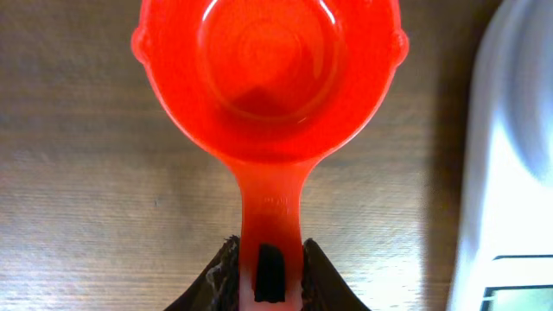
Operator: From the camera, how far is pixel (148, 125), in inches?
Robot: 5.3in.
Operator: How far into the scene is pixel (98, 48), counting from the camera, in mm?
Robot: 130mm.
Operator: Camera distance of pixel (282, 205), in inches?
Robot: 3.4in.
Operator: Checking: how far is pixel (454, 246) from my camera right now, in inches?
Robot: 6.3in.
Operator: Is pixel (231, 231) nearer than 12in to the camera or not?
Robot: Yes.
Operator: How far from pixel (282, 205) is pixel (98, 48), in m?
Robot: 0.116m.
